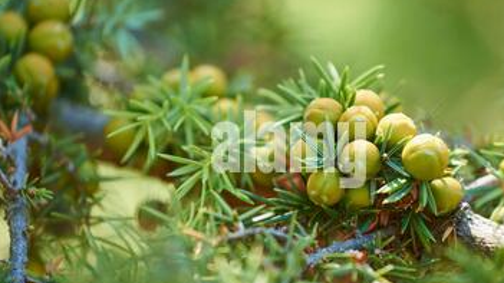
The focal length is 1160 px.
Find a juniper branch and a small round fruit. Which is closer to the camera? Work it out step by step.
Juniper branch: pixel (16, 249), depth: about 19.1 cm
Small round fruit: pixel (38, 78), depth: about 23.3 cm
Compare the depths: 19.1 < 23.3
Answer: juniper branch
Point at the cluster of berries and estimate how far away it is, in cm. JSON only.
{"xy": [38, 42], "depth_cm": 23.6}
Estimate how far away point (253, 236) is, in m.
0.190
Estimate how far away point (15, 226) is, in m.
0.195
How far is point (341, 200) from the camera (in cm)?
19.7
